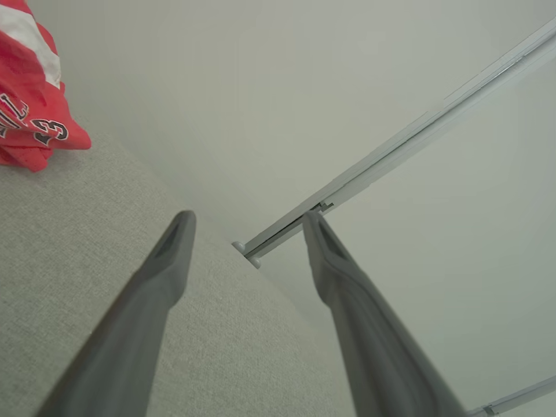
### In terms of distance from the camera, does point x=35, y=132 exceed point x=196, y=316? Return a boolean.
False

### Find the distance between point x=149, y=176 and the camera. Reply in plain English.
Estimated at 40.3 centimetres.

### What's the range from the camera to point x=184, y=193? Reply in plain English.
I'd estimate 72.6 centimetres.

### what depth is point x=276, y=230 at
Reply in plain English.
About 78.8 centimetres.

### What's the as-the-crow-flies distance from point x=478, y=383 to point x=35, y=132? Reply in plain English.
It comes to 140.5 centimetres.

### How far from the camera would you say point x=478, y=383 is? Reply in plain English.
Roughly 103.5 centimetres from the viewpoint.

